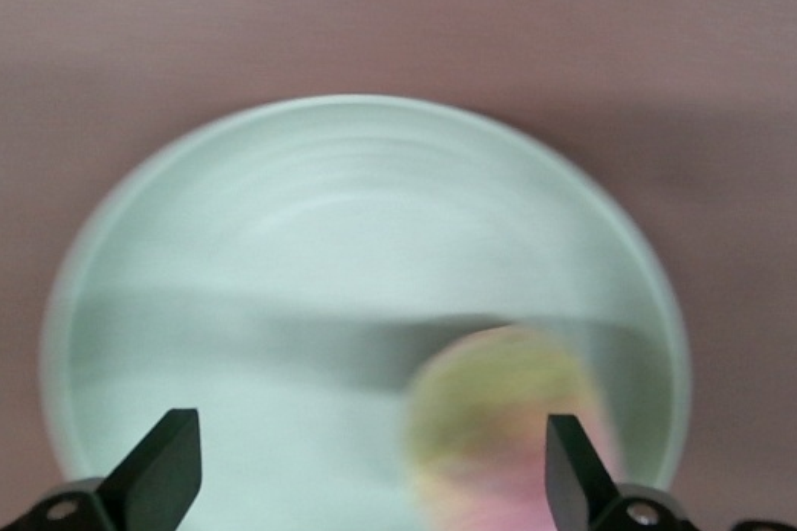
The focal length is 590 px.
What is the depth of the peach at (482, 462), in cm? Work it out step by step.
Physical span ≈ 6.7 cm
Endpoints: (420, 507), (593, 384)
Apparent span = √((593 − 420)² + (507 − 384)²) = 212 px
Distance = focal length × physical span ÷ apparent span = 590 × 6.7 ÷ 212 = 18.6 cm
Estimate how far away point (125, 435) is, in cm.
23.1
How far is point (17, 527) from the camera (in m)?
0.103
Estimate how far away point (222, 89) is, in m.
0.210
